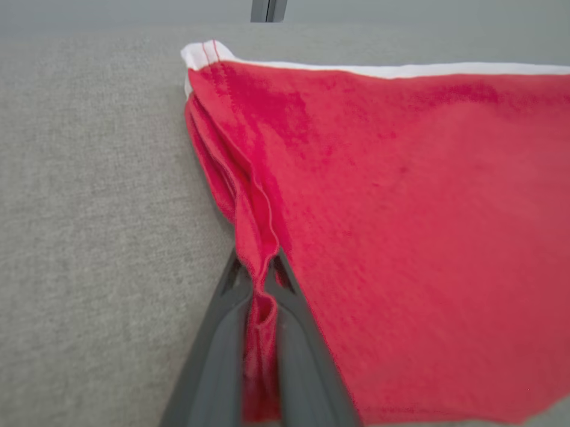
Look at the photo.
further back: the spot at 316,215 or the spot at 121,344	the spot at 316,215
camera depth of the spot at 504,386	0.094 m
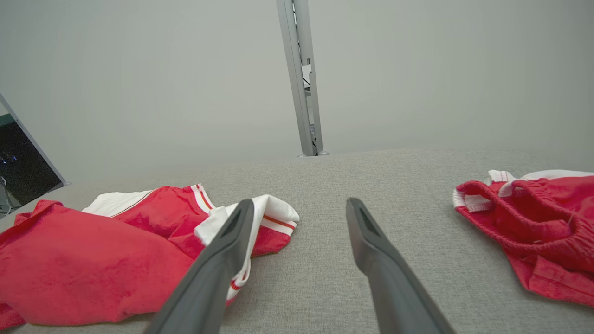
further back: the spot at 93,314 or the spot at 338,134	the spot at 338,134
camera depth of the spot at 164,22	0.569 m
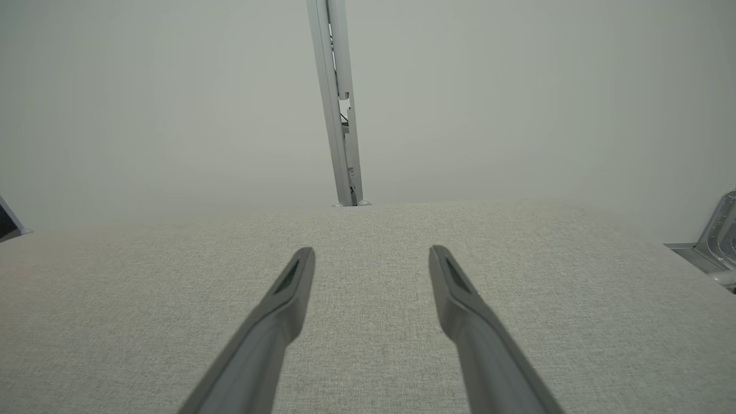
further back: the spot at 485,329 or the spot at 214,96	the spot at 214,96
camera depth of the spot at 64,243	0.419 m
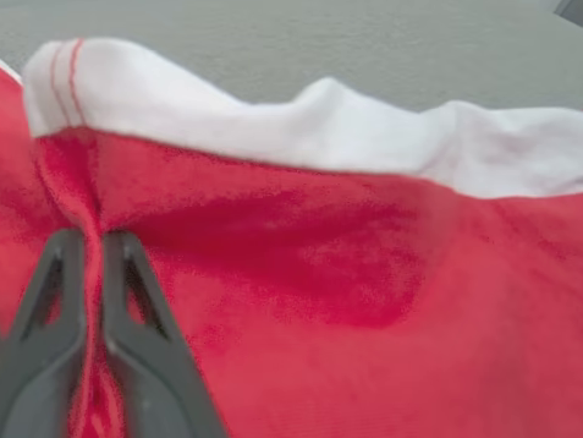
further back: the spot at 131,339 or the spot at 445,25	the spot at 445,25
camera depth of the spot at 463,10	0.560 m
